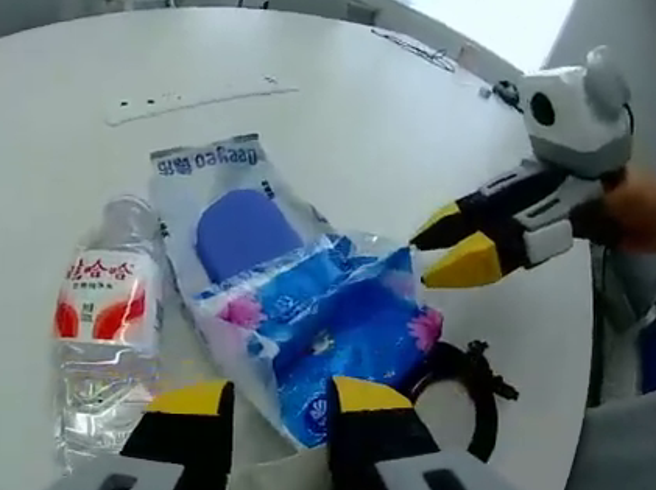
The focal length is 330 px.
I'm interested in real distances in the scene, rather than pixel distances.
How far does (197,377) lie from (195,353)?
0.014 meters

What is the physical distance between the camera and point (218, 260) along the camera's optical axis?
0.200 m

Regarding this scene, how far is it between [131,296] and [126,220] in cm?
5.7

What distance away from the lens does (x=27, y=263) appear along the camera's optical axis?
150mm

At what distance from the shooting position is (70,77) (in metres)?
0.304

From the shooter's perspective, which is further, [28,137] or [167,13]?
[167,13]

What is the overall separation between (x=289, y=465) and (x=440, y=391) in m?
0.146

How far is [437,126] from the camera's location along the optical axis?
568mm

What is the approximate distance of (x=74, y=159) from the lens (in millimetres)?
220

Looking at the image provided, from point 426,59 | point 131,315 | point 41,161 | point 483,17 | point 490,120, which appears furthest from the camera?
point 483,17

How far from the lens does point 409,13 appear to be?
78.40 inches

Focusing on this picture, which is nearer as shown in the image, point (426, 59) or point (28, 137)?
point (28, 137)

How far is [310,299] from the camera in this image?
176 mm

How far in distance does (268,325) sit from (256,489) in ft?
0.296

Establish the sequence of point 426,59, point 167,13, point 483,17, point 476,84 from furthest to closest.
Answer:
point 483,17 → point 476,84 → point 426,59 → point 167,13

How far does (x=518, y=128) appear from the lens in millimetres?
979

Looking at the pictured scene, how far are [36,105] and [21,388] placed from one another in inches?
13.25

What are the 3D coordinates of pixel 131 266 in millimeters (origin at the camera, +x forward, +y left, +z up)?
(131, 89, -11)

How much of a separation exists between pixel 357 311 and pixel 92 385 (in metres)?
0.142

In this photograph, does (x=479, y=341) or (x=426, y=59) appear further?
(x=426, y=59)

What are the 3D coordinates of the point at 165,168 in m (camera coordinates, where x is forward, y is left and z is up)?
(0.232, 0.127, 0.061)

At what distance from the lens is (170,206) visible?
8.40 inches

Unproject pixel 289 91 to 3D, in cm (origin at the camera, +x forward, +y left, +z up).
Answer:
(44.5, 5.2, 22.8)
